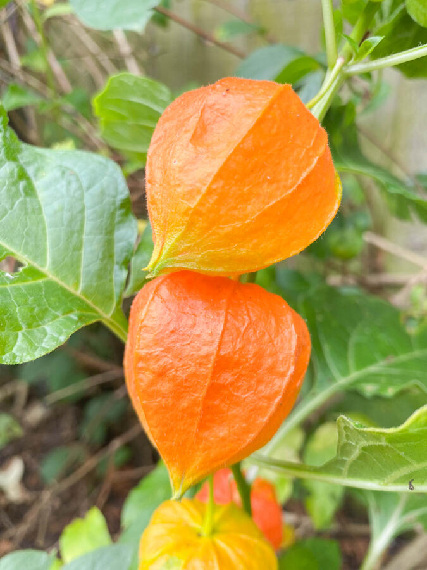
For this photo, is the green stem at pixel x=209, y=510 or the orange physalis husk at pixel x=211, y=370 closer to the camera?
orange physalis husk
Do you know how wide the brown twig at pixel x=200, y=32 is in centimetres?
0.3
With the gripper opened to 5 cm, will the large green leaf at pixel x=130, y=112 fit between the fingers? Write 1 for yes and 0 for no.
1
